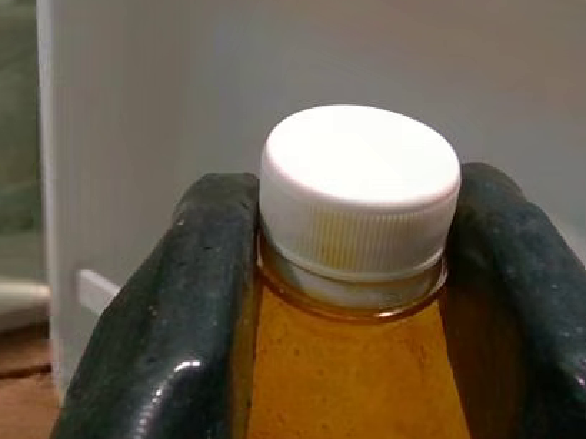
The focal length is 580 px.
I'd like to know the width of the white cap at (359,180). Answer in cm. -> ~2.6 cm
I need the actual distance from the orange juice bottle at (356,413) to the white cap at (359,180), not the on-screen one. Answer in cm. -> ~3.7 cm
